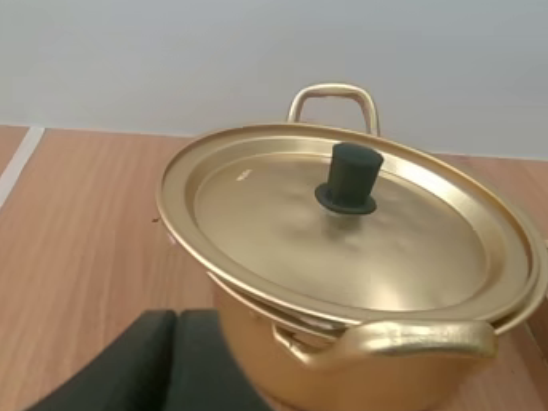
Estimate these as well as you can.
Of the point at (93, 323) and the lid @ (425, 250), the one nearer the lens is the lid @ (425, 250).
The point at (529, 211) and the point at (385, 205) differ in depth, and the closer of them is the point at (385, 205).
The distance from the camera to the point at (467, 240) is 0.28m.
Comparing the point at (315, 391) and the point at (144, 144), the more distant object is the point at (144, 144).
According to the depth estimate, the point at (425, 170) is 0.33m from the camera.
